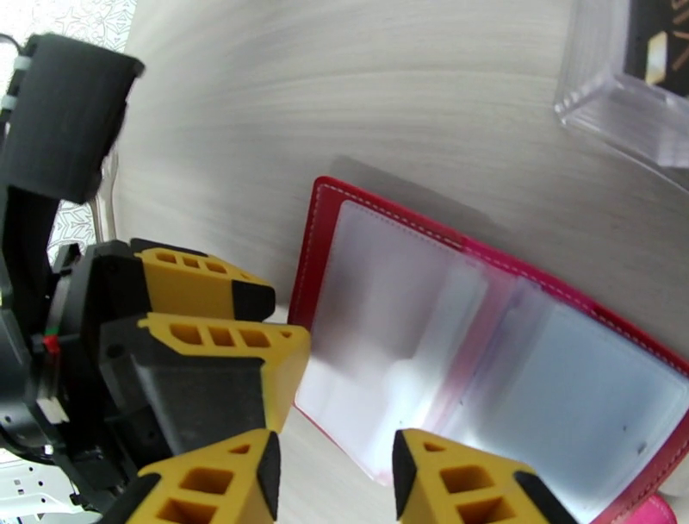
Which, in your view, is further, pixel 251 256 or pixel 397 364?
pixel 251 256

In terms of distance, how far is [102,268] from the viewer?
120 millimetres

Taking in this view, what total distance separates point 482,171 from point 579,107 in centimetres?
3.7

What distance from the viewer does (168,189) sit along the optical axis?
249 millimetres

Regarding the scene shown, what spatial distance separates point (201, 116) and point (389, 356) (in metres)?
0.185

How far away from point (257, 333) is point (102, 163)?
72 millimetres

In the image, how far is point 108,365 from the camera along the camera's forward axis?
0.248 feet

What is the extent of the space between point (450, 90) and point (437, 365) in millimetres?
85

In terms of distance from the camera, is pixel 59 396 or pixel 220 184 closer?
pixel 59 396

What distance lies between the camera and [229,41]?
0.177 metres

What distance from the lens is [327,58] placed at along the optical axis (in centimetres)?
12.9

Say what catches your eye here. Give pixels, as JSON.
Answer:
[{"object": "credit cards", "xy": [659, 43]}]

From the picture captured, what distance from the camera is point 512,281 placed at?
0.089 meters

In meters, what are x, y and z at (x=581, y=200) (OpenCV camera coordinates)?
(0.063, -0.018, 0.078)

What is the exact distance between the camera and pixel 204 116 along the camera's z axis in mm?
201

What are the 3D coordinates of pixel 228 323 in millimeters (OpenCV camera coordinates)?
(-36, 18, 111)

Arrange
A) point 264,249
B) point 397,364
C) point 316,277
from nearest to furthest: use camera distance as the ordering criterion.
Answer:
point 397,364, point 316,277, point 264,249

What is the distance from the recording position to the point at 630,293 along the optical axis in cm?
7.1
